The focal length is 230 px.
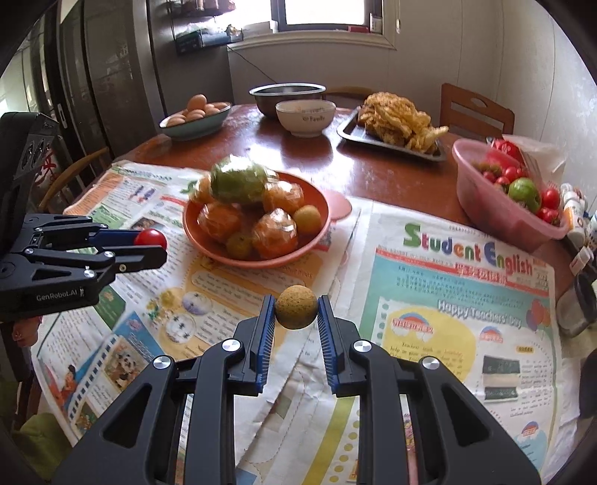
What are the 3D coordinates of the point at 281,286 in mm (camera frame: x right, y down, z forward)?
(-11, 33, 184)

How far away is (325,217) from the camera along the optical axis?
0.665ft

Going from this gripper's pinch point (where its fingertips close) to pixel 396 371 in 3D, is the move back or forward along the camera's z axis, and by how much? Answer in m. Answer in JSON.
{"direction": "back", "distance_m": 0.062}

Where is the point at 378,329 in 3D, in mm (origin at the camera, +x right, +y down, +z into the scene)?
(61, 62, 155)

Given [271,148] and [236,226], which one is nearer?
[236,226]

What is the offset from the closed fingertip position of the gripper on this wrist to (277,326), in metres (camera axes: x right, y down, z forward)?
(-0.014, 0.022, 0.031)

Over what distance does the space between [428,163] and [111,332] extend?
493mm

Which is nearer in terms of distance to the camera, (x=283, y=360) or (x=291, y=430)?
(x=291, y=430)

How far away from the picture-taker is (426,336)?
0.479ft

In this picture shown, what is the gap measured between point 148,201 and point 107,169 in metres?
0.279

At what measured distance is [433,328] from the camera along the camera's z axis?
0.149 meters

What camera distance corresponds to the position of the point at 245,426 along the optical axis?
110 millimetres

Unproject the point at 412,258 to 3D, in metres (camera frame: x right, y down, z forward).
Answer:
(0.110, 0.011, 0.195)

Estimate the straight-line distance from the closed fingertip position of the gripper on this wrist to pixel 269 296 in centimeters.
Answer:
2.3

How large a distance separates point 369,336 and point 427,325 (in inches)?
2.01

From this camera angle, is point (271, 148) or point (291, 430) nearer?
point (291, 430)

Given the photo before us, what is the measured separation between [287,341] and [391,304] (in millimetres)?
87

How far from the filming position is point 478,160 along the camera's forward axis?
0.259 metres

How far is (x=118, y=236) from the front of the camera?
143 mm

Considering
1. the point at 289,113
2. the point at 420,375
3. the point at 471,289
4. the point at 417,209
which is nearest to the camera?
the point at 420,375

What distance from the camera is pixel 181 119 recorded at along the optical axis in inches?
16.74

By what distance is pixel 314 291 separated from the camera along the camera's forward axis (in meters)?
0.180

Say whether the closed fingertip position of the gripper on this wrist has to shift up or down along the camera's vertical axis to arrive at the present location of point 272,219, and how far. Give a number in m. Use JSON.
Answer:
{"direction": "up", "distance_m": 0.059}

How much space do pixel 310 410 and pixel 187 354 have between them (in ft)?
0.318

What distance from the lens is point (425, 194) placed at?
0.879 ft

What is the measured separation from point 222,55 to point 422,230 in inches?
51.80

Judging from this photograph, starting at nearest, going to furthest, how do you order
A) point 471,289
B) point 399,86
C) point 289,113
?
point 471,289
point 289,113
point 399,86
